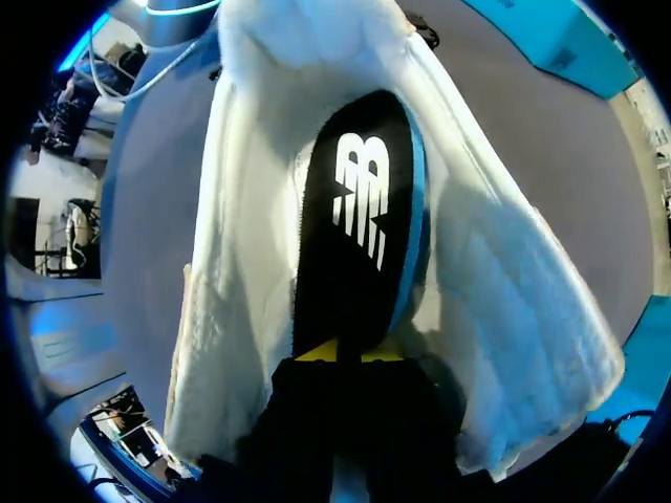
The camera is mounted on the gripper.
point 171,217 observed depth	14.4 cm
point 184,132 camera range	14.5 cm
distance from camera to point 527,186	12.1 cm
3D distance between point 184,132 and point 527,186	30.8 cm
depth to point 462,90	12.4 cm
depth of point 190,202	14.2 cm
point 189,217 range from camera	14.2 cm
point 511,143 z-depth	12.2 cm
